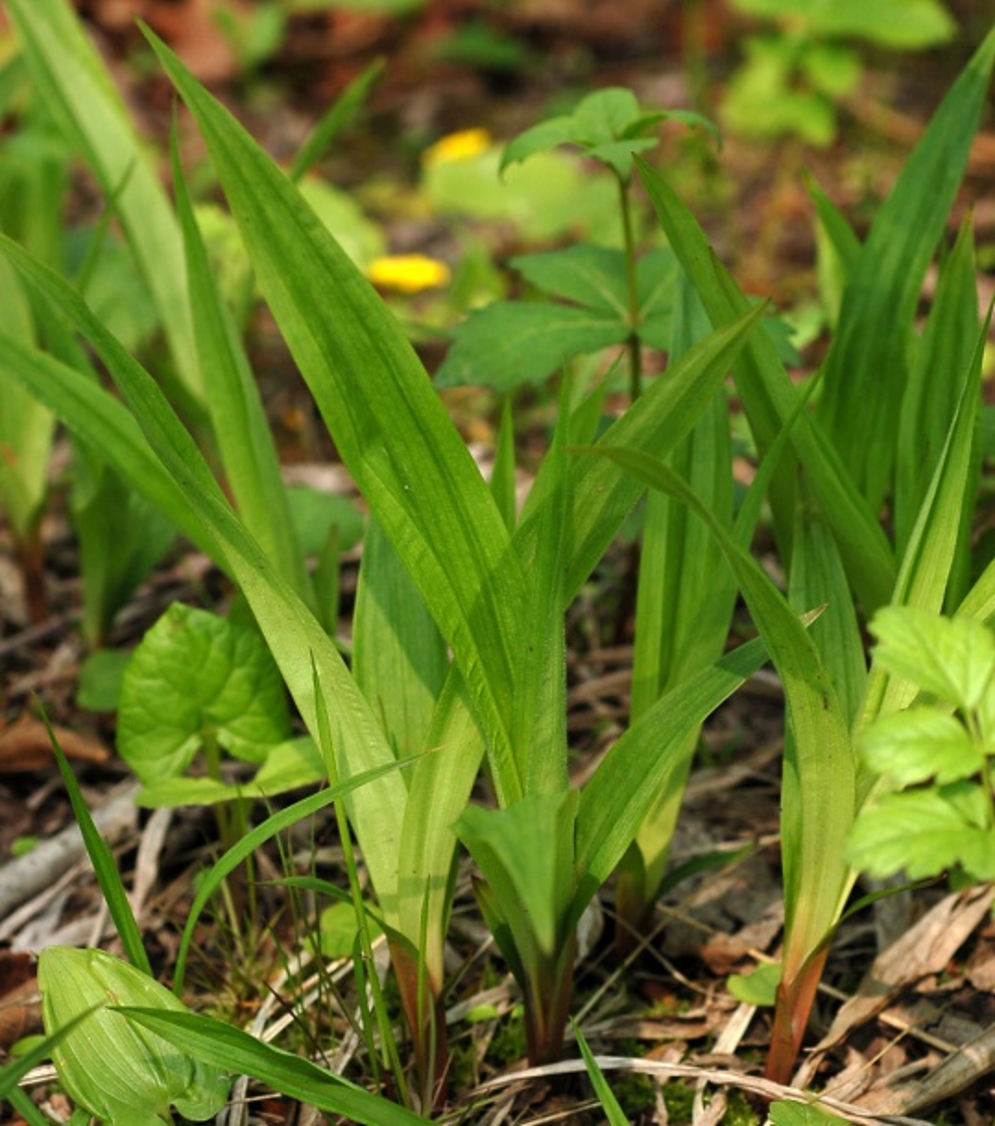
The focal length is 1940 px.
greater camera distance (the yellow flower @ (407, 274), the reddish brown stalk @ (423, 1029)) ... the yellow flower
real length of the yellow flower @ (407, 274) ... 0.032 m
